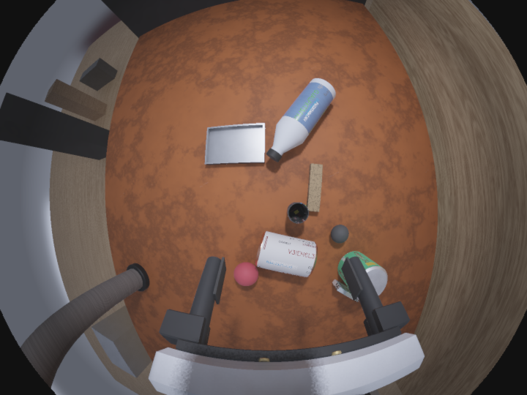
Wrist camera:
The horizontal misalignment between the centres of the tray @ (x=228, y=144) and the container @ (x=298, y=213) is 19.9cm.
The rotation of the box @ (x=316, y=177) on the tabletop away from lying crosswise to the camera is 85 degrees.
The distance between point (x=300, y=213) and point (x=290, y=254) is 9.7cm.
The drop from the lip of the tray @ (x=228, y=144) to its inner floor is 1.2cm.
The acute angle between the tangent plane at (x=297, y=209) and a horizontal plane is 0 degrees.
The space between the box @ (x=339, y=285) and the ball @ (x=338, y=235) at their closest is 9.5cm.
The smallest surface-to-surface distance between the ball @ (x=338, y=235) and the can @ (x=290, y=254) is 3.8cm.
